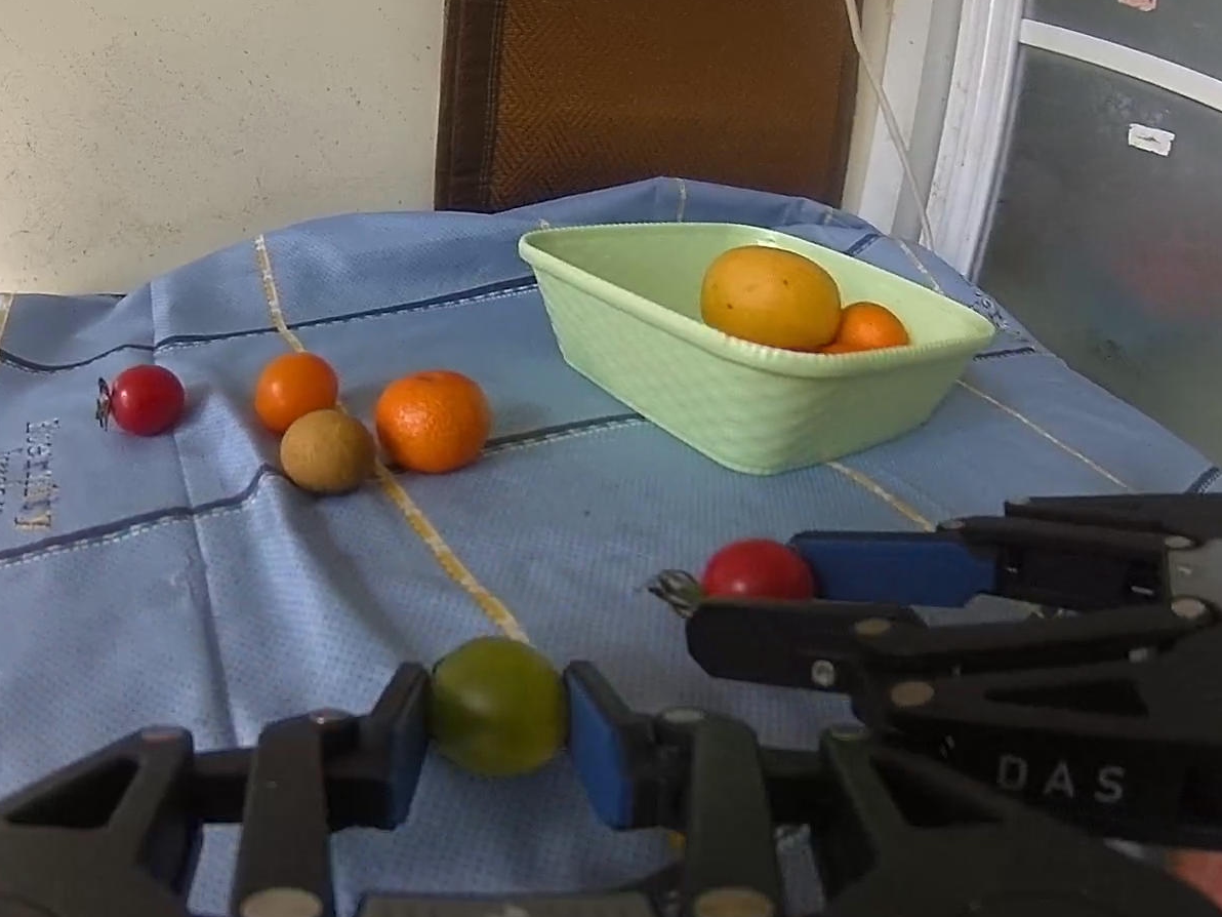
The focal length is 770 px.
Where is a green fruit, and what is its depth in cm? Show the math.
Pixel: (496, 704)
Opposite edges: (493, 637), (501, 776)
Apparent span = √((501 − 493)² + (776 − 637)²) = 139 px
Actual span ≈ 2.7 cm
Distance from the camera = focal length × actual span ÷ apparent span = 770 × 2.7 ÷ 139 = 15.0 cm
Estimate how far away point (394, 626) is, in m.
0.187
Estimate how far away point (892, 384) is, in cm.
25.0
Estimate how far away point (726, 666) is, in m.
0.158
